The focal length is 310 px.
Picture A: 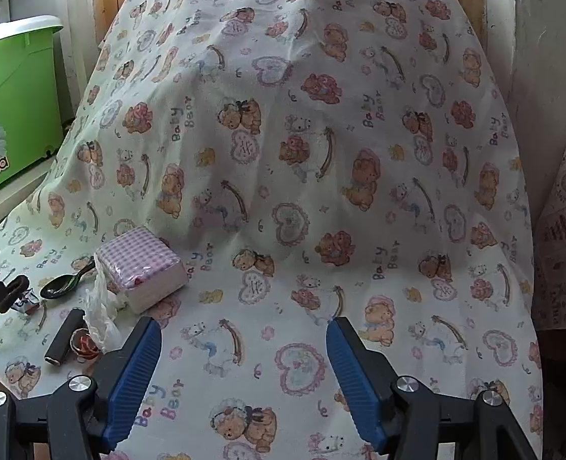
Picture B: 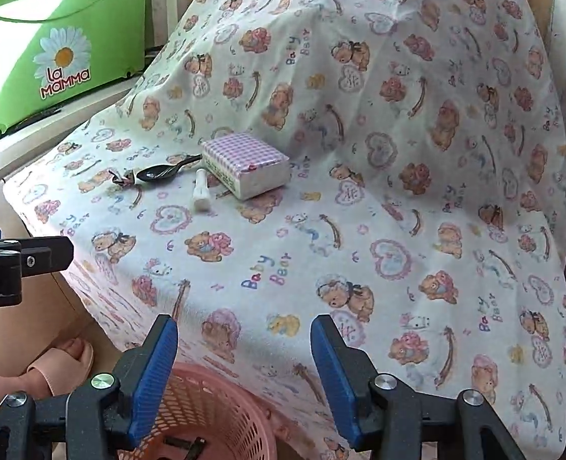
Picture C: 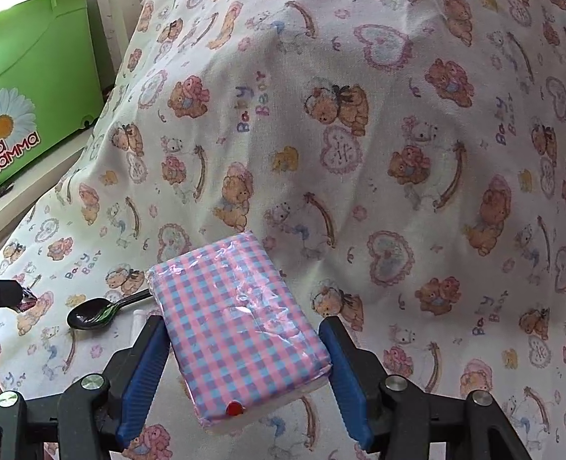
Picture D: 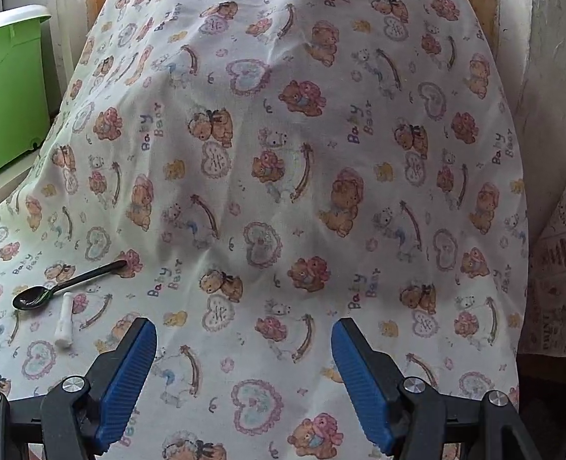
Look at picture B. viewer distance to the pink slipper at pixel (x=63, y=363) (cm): 44
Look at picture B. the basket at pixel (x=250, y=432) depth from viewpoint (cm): 33
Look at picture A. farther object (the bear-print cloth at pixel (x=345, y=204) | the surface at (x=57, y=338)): bear-print cloth at pixel (x=345, y=204)
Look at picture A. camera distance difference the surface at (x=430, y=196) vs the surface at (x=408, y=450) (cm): 20
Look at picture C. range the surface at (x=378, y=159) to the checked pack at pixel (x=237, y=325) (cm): 12
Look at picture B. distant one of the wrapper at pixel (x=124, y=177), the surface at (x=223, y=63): surface at (x=223, y=63)
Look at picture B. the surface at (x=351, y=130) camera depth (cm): 29
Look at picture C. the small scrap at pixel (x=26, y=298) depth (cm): 16
